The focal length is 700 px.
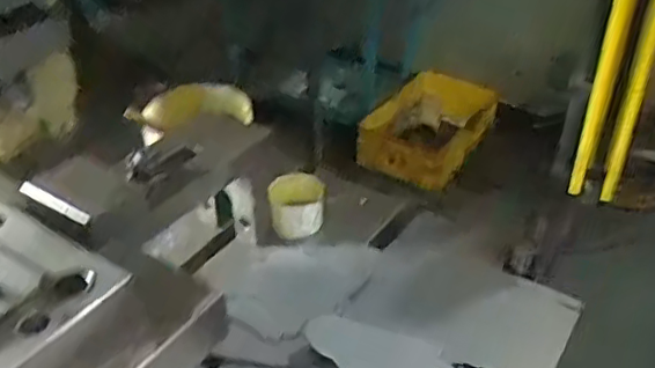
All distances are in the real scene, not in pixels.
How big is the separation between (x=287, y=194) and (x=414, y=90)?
69.90 inches

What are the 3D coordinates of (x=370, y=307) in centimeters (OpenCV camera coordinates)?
(4.6, 13.0, 73.6)

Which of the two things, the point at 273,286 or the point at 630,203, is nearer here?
the point at 273,286

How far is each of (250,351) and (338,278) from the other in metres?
0.133

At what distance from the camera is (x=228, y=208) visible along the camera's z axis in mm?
822

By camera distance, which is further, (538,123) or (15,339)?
(538,123)

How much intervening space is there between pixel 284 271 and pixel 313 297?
0.046 meters

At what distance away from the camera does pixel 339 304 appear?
0.739m

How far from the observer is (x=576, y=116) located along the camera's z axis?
85.5cm

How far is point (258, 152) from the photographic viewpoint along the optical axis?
0.844 m

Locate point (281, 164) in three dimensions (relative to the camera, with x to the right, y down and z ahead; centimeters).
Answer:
(-5.7, -2.4, 86.8)

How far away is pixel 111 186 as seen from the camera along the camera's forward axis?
0.656 metres

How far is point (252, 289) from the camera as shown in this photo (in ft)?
2.377

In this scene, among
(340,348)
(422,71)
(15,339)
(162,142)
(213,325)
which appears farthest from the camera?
(422,71)

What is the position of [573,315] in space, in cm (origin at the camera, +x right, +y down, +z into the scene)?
(26.1, 14.0, 74.3)

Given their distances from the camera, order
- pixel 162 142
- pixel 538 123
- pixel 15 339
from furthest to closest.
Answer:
1. pixel 538 123
2. pixel 162 142
3. pixel 15 339

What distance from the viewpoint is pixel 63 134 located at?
97.9 centimetres

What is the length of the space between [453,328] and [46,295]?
41.7 cm

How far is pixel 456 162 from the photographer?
101.25 inches

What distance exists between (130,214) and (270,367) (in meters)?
0.197

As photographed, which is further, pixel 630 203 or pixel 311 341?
pixel 630 203

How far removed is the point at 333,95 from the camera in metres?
2.395

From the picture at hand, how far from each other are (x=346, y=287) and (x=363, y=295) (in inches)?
0.85
